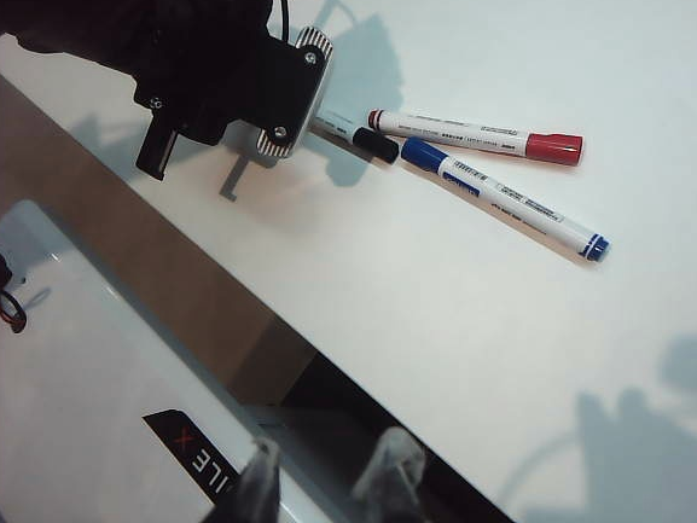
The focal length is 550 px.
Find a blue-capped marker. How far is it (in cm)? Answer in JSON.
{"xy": [585, 242], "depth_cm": 31.5}
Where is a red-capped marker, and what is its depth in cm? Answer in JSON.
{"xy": [561, 149], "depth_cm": 33.2}
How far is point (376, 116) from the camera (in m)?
0.39
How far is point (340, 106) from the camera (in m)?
0.41
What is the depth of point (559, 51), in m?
0.36
